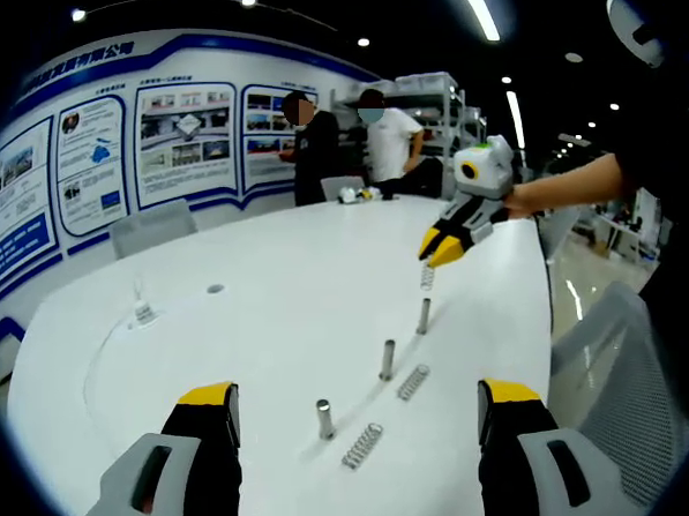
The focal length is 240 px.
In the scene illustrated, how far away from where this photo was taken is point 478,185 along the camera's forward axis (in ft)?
0.922

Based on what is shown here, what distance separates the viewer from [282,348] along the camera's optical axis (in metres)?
0.319

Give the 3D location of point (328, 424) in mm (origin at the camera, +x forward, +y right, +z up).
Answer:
(183, -16, -149)

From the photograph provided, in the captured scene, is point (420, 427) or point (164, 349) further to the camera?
point (164, 349)

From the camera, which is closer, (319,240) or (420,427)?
(420,427)

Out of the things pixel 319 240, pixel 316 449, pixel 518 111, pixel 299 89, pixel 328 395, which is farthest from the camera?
pixel 518 111

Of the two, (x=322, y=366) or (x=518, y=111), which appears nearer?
(x=322, y=366)

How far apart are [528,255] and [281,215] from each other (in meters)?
1.041

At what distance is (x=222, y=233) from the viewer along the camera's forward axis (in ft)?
2.849

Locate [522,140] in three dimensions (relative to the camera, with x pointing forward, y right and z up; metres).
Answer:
(3.467, 3.454, 2.394)

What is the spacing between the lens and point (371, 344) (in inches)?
12.85

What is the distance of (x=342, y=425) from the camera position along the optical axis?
208 millimetres

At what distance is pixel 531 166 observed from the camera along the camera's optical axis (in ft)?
11.689

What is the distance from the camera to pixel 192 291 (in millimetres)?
459

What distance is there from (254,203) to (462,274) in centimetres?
222.3

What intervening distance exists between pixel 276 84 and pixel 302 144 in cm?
101.6

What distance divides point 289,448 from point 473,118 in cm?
360.6

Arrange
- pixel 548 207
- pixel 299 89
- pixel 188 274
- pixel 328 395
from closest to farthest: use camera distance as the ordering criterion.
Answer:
1. pixel 328 395
2. pixel 548 207
3. pixel 188 274
4. pixel 299 89

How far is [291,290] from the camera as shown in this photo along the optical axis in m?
0.470

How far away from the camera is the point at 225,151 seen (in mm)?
1911

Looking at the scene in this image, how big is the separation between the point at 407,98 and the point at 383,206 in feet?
5.719

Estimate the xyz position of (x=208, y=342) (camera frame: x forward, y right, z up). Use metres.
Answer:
(0.318, -0.211, -0.126)

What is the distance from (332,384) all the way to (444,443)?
14.5cm
